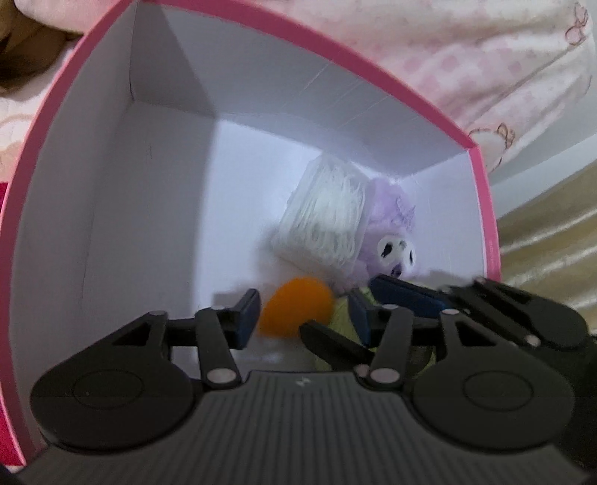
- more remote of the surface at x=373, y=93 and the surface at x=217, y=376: the surface at x=373, y=93
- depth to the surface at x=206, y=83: 5.6 inches
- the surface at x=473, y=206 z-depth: 8.5 inches
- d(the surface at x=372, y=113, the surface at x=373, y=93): 0.8 inches
